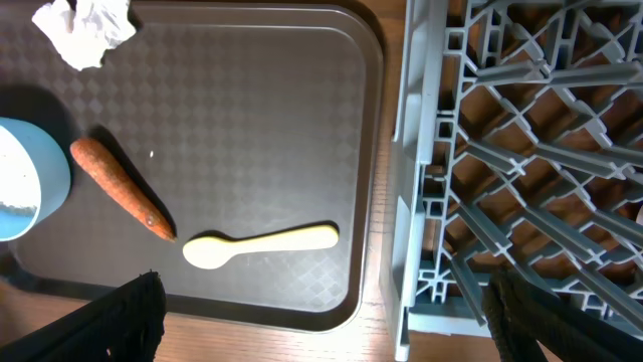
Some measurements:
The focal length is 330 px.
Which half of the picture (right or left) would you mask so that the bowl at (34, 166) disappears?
Left
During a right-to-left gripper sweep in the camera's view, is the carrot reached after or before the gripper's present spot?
After
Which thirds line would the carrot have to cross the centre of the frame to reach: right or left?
Right
